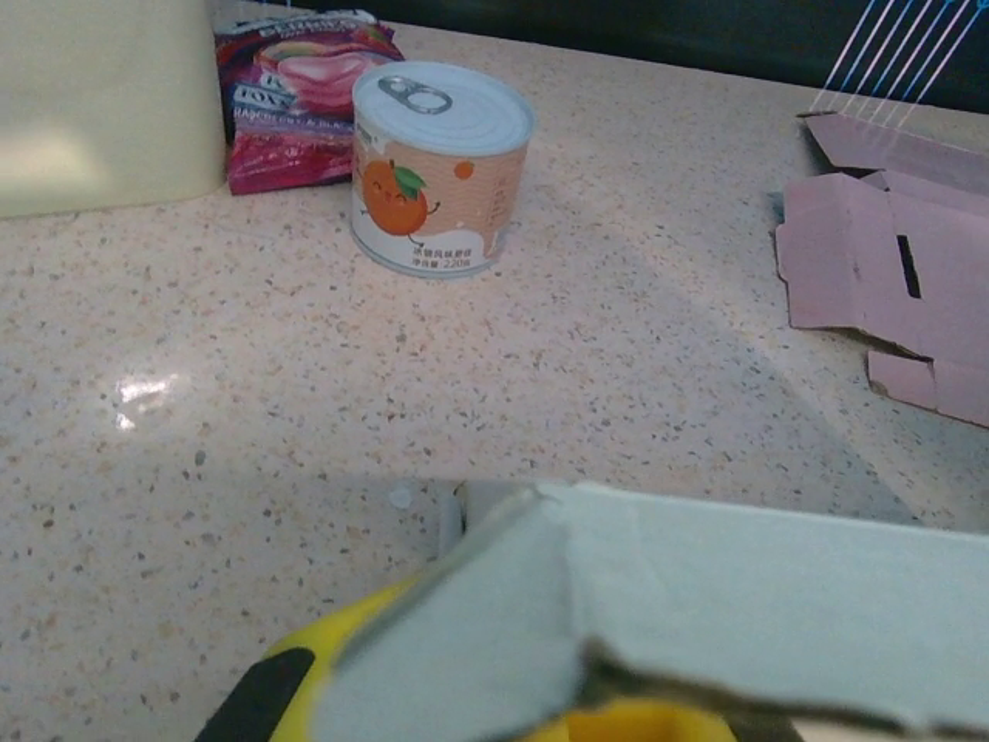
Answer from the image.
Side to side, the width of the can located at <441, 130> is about 0.068 m.
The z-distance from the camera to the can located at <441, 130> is 0.235 m.
